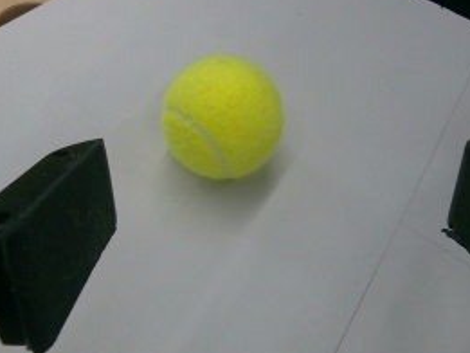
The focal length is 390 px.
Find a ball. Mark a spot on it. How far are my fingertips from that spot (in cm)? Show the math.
Where the fingertips would meet: at (274, 175), depth ≈ 10.8 cm
Ball: at (224, 116), depth ≈ 18.7 cm
Forward = object depth − fingertip depth = 18.7 − 10.8 = 7.9 cm
Right of the fingertips ≈ -2.0 cm
Down from the fingertips ≈ -3.2 cm
Total distance = √(forward² + right² + down²) = √(7.9² + (-2.0)² + (-3.2)²) = 8.8 cm
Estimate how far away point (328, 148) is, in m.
0.263
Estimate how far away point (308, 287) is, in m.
0.210
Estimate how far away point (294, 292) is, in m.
0.207
